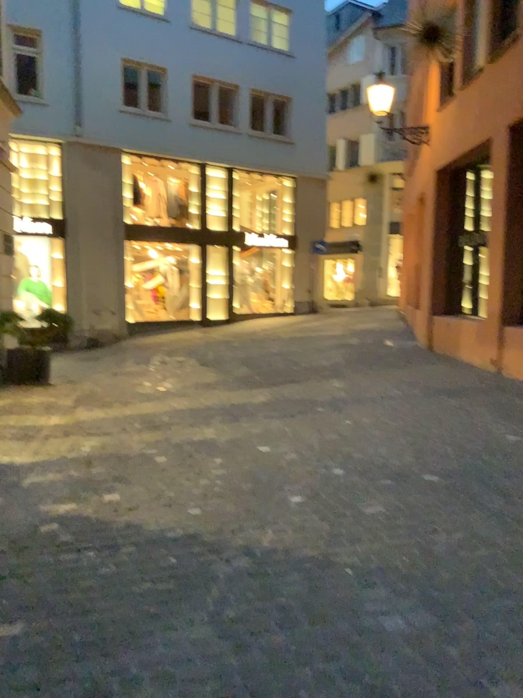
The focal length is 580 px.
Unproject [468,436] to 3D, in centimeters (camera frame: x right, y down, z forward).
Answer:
(162, 74, 450)

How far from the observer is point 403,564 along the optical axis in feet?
8.32

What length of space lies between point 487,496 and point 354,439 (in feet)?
4.80

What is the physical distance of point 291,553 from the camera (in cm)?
269

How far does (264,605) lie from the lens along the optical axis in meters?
2.26

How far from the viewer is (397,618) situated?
2.13 meters

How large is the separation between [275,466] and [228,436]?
95cm

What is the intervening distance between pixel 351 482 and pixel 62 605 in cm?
186

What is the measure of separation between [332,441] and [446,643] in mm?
2617

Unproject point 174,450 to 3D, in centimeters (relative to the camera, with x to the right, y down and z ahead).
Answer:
(-67, 85, 453)

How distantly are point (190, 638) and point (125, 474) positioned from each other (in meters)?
1.98

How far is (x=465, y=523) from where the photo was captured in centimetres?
292

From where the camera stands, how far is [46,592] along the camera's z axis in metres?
2.44

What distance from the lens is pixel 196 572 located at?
255 centimetres

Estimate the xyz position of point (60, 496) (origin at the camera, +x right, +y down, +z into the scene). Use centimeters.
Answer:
(-124, 95, 357)

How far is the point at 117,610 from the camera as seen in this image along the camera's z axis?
89.7 inches

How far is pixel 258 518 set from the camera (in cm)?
311
